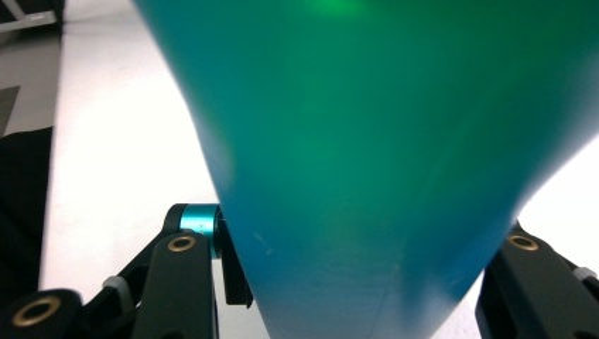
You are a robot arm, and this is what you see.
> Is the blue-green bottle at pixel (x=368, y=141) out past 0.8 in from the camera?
yes
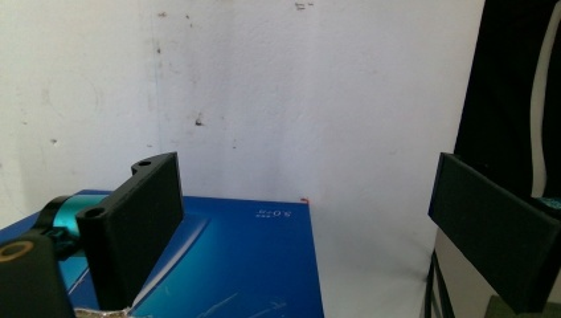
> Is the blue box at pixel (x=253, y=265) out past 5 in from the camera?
yes
